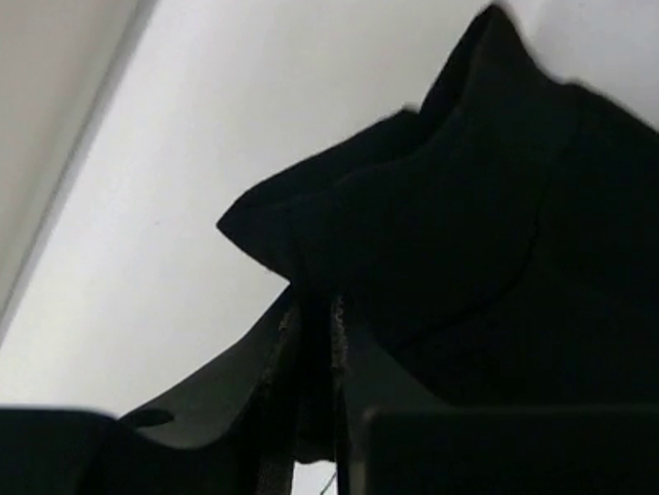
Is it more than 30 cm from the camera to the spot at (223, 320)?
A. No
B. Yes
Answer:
B
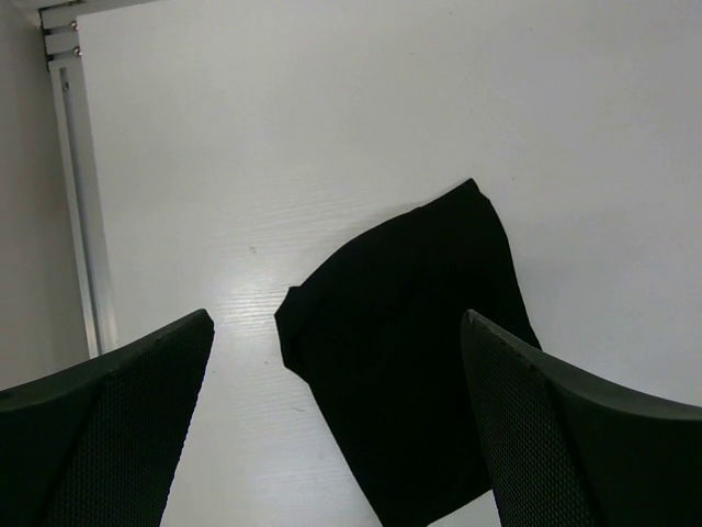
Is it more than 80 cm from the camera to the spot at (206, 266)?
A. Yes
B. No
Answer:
B
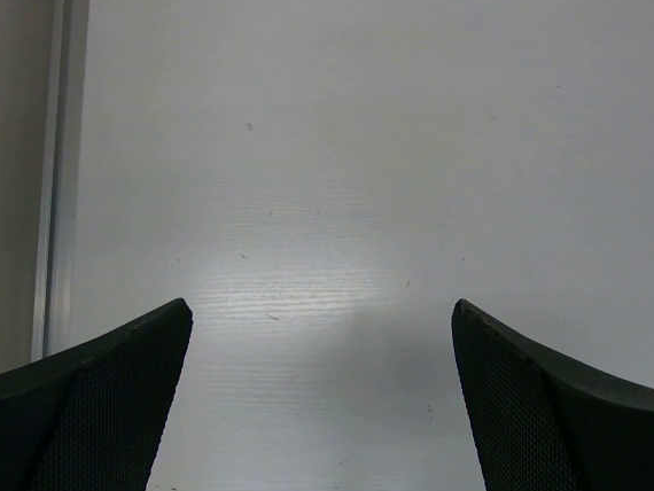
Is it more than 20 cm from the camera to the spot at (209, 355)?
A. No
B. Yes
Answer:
B
